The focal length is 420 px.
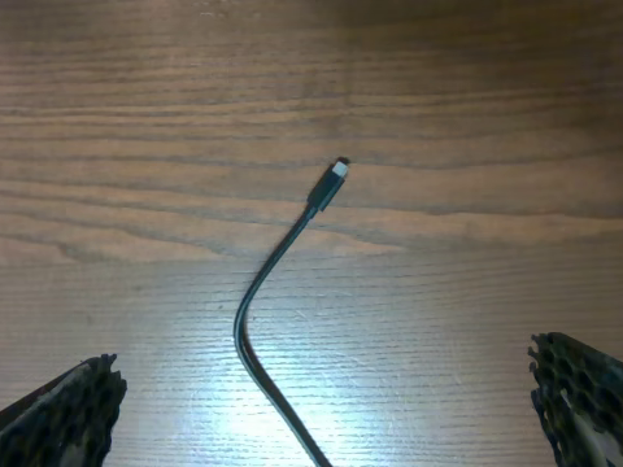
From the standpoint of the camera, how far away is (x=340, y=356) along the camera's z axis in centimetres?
25.3

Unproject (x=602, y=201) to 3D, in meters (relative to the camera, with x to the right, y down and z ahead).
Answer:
(0.164, -0.018, 0.235)

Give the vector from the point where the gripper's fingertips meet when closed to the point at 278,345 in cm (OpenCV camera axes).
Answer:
(-2.0, 3.3, 15.9)

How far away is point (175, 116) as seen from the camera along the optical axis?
244 mm

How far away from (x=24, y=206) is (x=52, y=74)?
0.081 m

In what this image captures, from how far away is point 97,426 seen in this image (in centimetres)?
8.8

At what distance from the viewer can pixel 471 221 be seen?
240mm

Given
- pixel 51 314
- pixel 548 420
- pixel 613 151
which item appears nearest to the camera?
pixel 548 420

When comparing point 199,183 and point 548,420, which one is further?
point 199,183

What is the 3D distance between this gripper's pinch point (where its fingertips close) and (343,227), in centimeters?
15.6

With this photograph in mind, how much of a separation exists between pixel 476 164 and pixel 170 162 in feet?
0.579

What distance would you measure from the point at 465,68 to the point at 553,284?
5.24 inches

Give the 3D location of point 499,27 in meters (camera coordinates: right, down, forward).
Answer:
(0.103, -0.113, 0.229)

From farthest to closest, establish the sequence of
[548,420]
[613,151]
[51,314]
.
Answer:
[51,314]
[613,151]
[548,420]

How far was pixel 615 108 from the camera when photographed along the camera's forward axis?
0.753ft

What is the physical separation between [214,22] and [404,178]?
0.140 m

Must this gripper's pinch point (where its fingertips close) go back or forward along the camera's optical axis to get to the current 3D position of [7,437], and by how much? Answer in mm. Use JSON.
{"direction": "back", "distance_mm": 31}

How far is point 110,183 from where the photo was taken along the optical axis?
25.0cm

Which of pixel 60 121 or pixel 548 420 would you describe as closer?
pixel 548 420

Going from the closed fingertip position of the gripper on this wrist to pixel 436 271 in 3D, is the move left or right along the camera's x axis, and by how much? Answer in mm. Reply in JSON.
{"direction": "right", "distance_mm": 73}

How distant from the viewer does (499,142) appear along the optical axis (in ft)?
0.771

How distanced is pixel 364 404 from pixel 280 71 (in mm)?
202

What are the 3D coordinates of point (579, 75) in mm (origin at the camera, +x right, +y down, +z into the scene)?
(147, -87, 229)

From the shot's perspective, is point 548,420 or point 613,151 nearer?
point 548,420

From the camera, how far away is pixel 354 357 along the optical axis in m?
0.252

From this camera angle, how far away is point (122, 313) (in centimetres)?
25.8

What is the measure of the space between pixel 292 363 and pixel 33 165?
19.7 centimetres
